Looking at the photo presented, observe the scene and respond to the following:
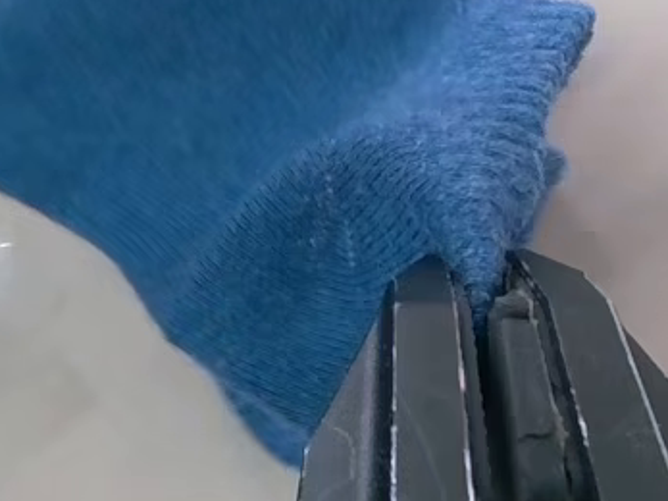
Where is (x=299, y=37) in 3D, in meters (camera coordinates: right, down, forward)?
(-0.007, -0.041, 0.144)

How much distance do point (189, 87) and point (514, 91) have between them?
0.215 ft

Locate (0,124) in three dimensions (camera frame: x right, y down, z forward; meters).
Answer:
(-0.062, -0.024, 0.145)

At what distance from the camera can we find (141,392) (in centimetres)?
18.6

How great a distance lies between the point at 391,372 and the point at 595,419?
0.018m

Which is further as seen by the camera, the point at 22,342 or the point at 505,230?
the point at 22,342

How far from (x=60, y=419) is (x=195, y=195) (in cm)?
7.9

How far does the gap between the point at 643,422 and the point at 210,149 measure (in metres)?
0.100

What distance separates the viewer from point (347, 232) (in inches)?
4.33

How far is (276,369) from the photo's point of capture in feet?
0.395

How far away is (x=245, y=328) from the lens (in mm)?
124

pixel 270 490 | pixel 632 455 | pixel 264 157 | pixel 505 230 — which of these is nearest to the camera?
pixel 632 455

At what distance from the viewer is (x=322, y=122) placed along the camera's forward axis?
5.45 inches

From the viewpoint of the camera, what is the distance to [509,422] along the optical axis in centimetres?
6.6

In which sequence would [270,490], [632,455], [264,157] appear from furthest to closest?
[270,490]
[264,157]
[632,455]

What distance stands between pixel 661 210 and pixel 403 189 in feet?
0.319

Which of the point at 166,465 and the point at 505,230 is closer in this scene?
the point at 505,230

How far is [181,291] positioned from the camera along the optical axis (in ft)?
0.439

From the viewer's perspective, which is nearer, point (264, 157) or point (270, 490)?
point (264, 157)

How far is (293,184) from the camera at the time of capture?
0.119m

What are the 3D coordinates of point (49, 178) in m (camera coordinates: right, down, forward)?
(-0.054, -0.014, 0.148)

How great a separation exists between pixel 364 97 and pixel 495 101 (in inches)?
1.34

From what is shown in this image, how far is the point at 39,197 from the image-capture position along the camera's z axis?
0.148 m
